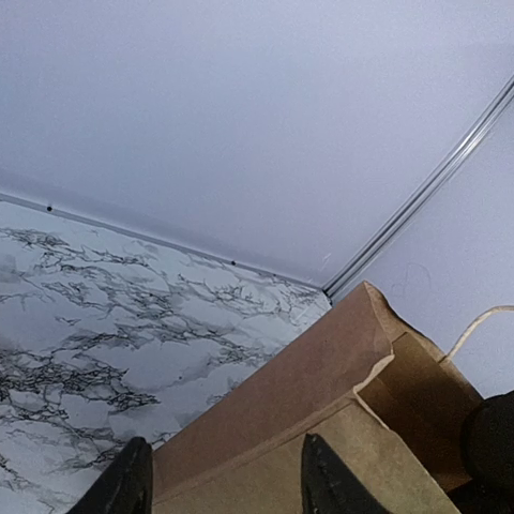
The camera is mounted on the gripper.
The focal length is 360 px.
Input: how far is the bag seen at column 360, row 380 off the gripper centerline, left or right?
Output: 0.055 m to the right
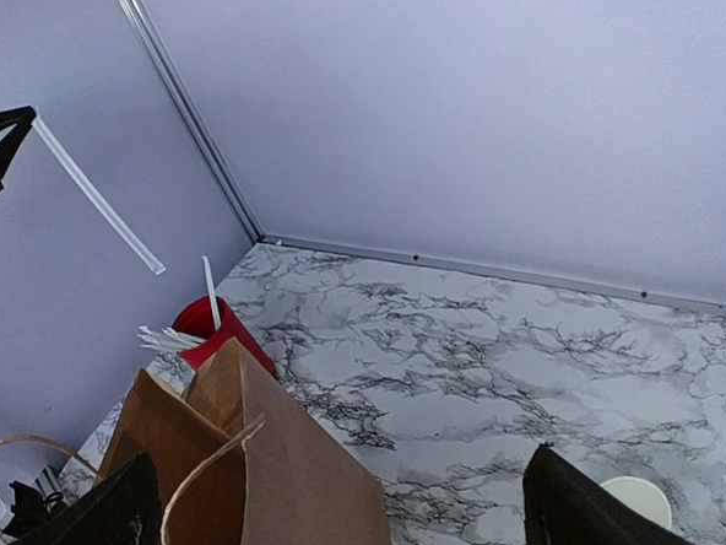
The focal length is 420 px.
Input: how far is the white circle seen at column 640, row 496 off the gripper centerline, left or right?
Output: 0.261 m to the right
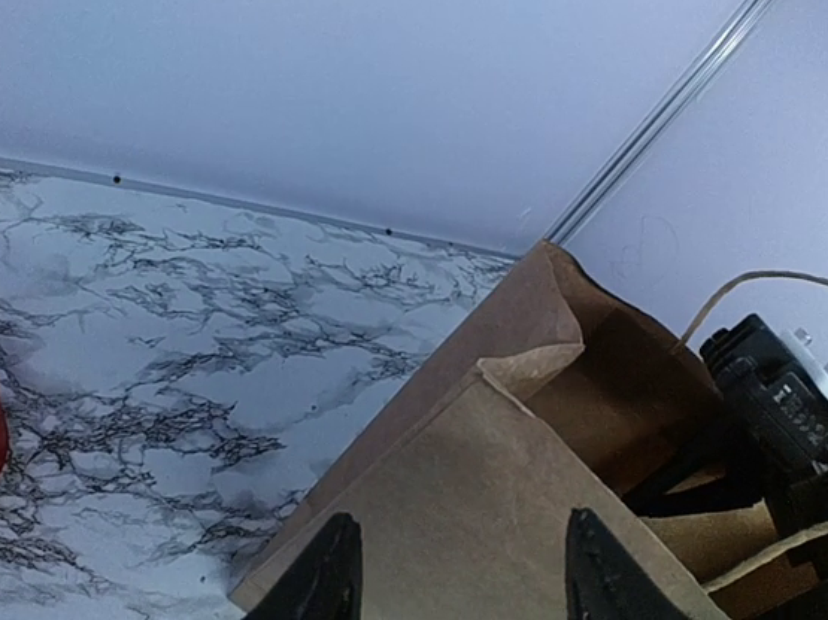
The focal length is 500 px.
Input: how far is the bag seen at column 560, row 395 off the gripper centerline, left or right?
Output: 0.051 m to the right
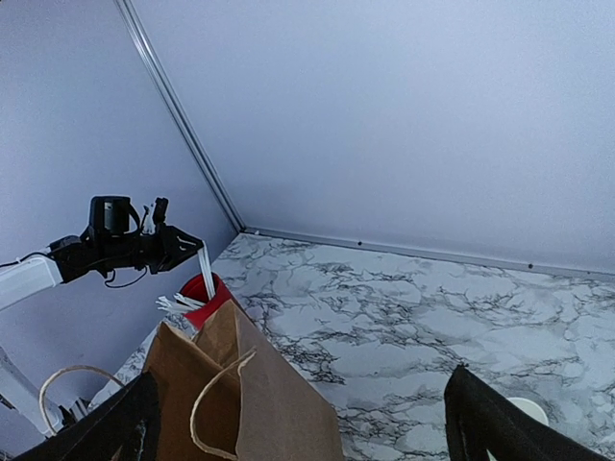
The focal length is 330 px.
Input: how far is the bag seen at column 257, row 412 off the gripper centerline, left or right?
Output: 0.034 m to the left
